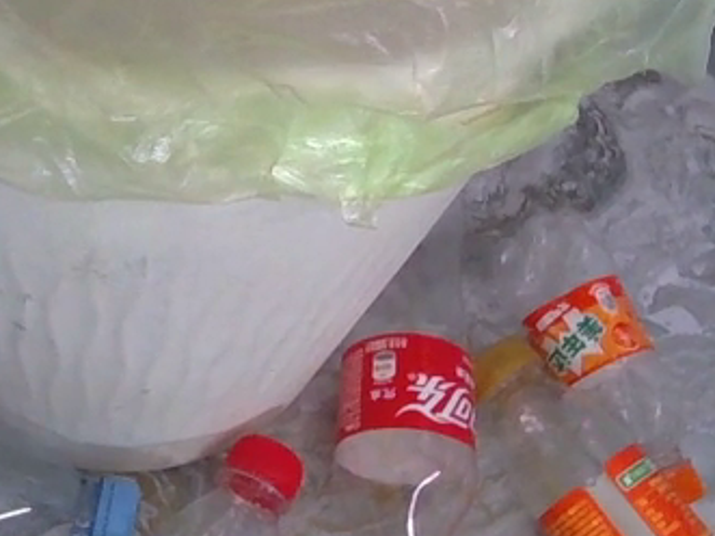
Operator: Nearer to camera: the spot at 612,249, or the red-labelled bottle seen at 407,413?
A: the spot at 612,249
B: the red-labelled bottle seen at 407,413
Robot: B
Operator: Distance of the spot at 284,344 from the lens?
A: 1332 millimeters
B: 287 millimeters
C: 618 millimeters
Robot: B
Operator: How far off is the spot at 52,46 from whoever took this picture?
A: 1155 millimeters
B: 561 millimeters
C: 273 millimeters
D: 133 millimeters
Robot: D
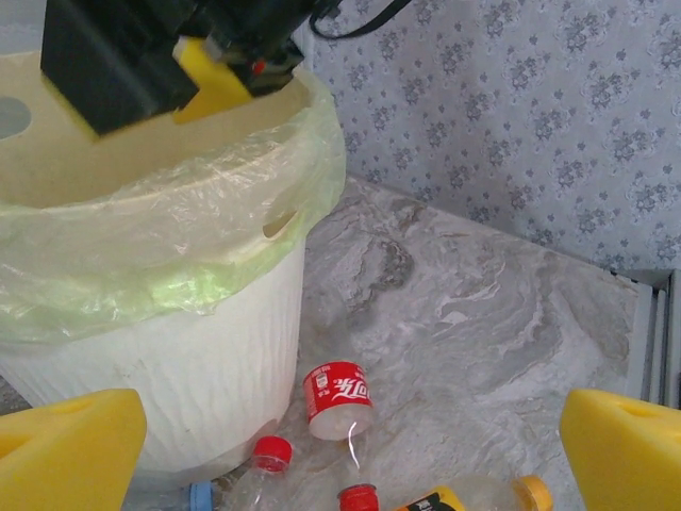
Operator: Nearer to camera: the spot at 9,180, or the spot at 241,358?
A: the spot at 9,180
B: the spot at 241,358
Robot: B
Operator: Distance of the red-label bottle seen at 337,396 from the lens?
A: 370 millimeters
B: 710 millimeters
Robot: A
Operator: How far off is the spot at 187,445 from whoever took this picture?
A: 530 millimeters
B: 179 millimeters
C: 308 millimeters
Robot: C
